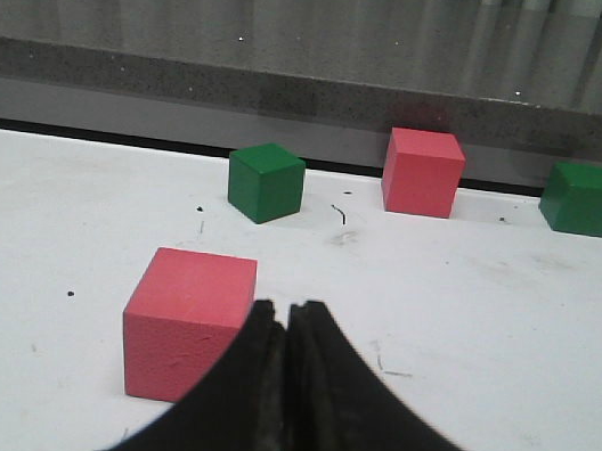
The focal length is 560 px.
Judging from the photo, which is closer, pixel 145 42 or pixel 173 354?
pixel 173 354

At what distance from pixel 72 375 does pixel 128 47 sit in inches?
13.85

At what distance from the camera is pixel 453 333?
1.260ft

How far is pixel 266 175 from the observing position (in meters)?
0.45

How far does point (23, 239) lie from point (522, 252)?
40.3cm

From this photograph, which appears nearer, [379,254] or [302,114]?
[379,254]

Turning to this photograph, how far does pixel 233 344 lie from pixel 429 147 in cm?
43.1

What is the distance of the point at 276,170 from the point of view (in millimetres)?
457

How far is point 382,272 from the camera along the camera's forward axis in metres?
0.43

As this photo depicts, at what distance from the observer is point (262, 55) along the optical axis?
579 mm

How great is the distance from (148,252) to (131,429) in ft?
0.50

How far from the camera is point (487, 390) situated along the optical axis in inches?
13.48

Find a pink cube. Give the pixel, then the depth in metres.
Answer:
(188, 322), 0.273 metres

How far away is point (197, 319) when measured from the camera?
0.901ft

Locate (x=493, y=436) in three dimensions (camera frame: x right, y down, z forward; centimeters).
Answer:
(10.5, 11.6, 31.2)

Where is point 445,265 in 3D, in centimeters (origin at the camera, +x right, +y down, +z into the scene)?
(11.6, 3.2, 45.2)

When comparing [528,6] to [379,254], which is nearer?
[379,254]

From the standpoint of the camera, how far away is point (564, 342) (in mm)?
389
